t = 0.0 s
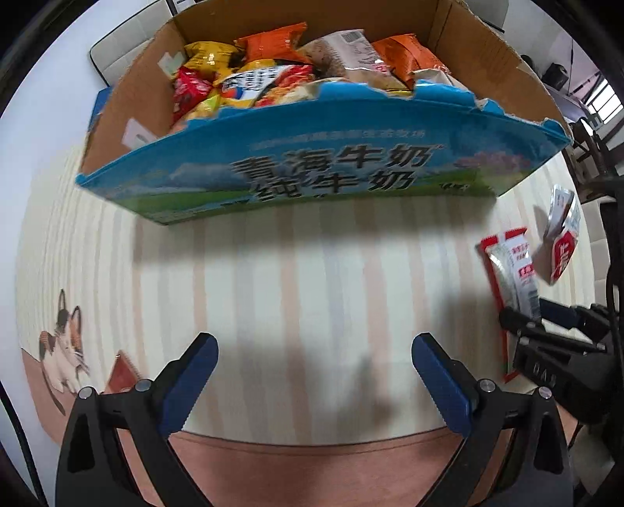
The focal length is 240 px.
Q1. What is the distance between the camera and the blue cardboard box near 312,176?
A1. 5.4 inches

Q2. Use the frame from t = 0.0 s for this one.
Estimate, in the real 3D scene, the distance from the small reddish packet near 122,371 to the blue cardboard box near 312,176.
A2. 10.4 inches

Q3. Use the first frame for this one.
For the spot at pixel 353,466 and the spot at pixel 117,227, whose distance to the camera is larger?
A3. the spot at pixel 117,227

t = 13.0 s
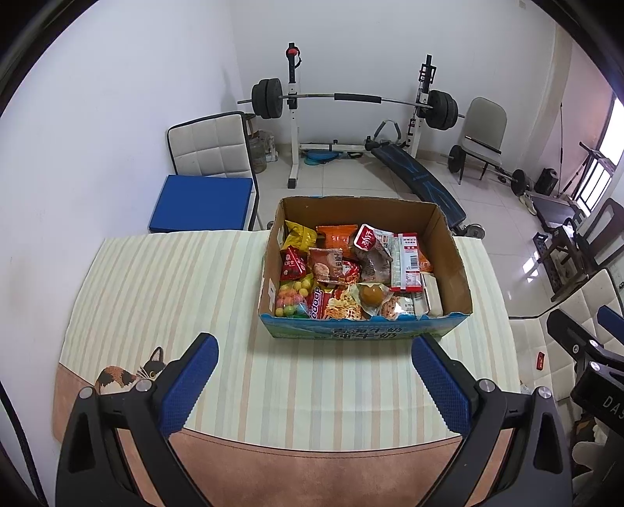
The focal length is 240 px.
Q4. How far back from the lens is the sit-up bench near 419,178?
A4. 61.1 inches

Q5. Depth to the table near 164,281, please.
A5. 19.3 inches

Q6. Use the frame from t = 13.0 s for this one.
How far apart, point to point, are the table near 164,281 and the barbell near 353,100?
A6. 63.2 inches

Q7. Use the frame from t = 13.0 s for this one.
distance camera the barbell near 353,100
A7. 54.0 inches

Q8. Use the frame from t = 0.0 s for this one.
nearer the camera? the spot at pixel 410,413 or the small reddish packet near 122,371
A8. the spot at pixel 410,413

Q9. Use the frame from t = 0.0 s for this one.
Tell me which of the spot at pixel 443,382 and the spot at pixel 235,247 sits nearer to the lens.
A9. the spot at pixel 443,382

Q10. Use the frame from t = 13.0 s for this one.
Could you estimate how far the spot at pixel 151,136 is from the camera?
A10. 29.5 inches

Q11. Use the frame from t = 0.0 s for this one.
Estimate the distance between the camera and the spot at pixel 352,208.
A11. 7.2 inches

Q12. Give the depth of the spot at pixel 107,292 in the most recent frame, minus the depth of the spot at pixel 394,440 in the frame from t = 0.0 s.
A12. 12.7 inches

